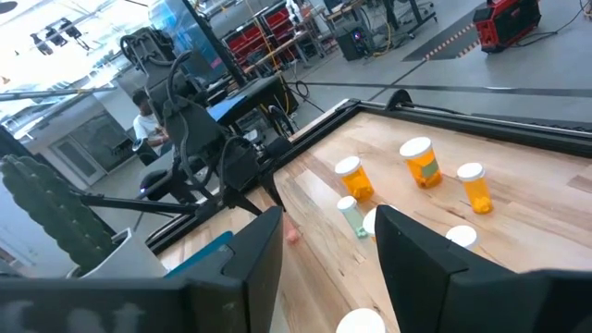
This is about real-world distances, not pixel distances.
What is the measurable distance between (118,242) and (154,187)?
64.1 centimetres

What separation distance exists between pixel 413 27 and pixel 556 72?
3437 millimetres

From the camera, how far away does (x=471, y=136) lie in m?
0.500

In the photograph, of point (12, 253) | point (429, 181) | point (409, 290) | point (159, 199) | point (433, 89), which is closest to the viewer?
point (409, 290)

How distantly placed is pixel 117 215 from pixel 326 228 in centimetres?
410.6

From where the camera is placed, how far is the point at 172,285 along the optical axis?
1.41 inches

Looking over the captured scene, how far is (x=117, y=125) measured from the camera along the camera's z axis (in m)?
5.012

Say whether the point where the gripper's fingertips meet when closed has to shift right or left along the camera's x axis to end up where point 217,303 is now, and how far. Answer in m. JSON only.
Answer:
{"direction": "left", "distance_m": 0.024}

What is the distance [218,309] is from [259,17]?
5.725 m

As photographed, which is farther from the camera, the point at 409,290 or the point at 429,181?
the point at 429,181

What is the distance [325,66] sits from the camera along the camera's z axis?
19.777ft

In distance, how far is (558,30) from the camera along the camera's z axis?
2653 mm

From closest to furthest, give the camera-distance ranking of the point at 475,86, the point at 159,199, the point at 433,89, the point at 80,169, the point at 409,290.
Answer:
the point at 409,290 < the point at 159,199 < the point at 475,86 < the point at 433,89 < the point at 80,169

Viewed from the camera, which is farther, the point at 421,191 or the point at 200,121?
the point at 421,191

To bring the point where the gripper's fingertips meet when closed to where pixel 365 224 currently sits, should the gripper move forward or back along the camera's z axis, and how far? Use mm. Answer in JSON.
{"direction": "forward", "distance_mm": 250}

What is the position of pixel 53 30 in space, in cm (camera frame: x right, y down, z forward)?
(-365.7, -207.9, 442.1)

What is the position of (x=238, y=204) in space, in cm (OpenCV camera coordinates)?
(-9.4, 5.3, 46.2)

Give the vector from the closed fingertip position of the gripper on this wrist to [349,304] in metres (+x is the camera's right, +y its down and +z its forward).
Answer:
(0.049, 0.143, 0.250)

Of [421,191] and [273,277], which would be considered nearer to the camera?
[273,277]

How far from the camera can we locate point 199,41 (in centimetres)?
127.5

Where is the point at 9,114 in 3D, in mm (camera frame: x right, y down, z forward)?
(-4303, -831, 4427)

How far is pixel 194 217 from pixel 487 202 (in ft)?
2.278

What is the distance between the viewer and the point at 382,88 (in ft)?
12.303

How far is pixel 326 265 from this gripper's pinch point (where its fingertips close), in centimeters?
34.8

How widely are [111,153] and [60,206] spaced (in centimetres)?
533.3

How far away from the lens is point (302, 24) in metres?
5.281

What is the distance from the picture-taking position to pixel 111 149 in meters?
5.035
